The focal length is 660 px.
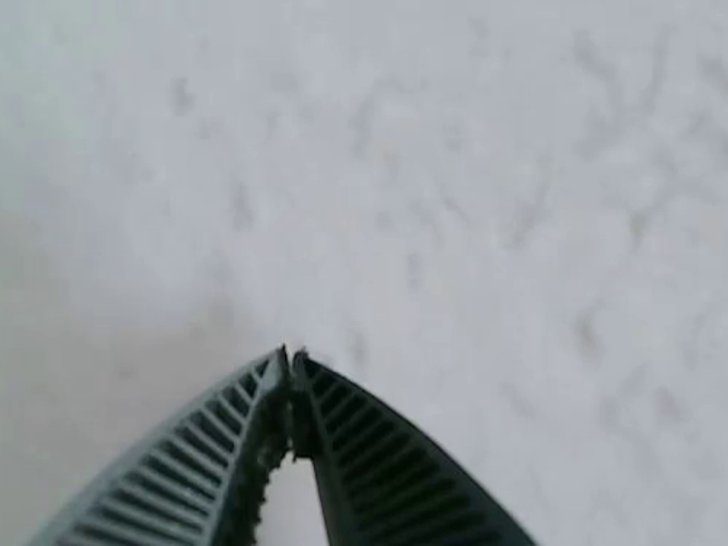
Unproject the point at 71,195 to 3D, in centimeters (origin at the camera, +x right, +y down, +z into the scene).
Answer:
(-7.2, -1.9, 15.8)

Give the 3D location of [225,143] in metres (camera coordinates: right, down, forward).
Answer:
(-0.033, -0.031, 0.157)

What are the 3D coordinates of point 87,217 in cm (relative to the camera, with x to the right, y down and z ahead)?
(-6.7, -1.4, 15.7)

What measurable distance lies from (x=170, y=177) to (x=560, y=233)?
0.298ft

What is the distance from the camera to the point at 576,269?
14.7 cm

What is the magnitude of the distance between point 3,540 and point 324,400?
9.1 cm

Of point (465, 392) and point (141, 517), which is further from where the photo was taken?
point (465, 392)

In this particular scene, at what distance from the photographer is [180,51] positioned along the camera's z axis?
0.161m

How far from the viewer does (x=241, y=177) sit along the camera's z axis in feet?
0.508

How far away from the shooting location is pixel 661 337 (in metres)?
0.144

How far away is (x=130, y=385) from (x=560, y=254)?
0.101 m

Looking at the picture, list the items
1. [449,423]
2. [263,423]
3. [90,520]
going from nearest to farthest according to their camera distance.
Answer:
[90,520] → [263,423] → [449,423]

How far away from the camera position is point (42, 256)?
156 millimetres

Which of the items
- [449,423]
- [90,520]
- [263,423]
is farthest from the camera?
[449,423]

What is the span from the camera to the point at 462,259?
0.488 ft

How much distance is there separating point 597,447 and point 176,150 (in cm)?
11.5

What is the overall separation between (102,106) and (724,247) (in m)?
0.146

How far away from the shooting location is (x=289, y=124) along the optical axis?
156mm

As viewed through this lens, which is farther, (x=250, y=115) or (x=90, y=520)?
(x=250, y=115)

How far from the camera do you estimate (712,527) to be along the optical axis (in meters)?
0.139

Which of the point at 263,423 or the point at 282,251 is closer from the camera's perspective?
the point at 263,423

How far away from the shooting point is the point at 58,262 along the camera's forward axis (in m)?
0.156
